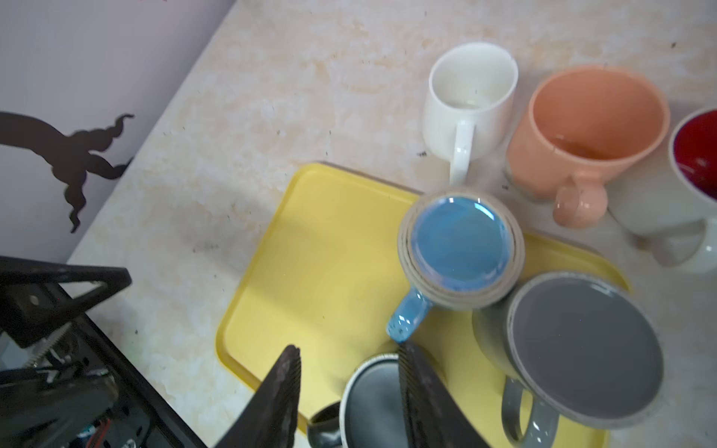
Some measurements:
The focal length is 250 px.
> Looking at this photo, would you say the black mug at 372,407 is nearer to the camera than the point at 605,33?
Yes.
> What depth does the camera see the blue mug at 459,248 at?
176 mm.
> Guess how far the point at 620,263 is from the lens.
240 mm.
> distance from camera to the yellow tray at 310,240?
336 mm.
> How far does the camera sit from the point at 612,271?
229 mm.
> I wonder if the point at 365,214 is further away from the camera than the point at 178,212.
No.
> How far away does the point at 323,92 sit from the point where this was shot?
416 mm.
